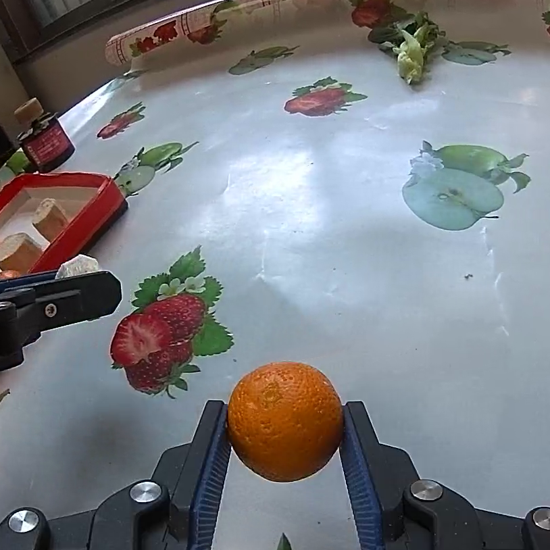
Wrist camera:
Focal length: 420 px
> Of right or left, which half of the picture contains the dark jar?
left
> Suppose a tracker confused the two and placed the orange @ (x=284, y=415) at the dark jar's location. In the image, is its error toward the right or left?
left
> Moving at the same steady speed straight from the camera, which could the gripper reach first, the dark jar or the orange @ (x=284, y=415)?
the orange
> Zoomed in at the bottom of this image and scrolling up, which of the dark jar or the orange @ (x=284, y=415) comes into view first?
the orange
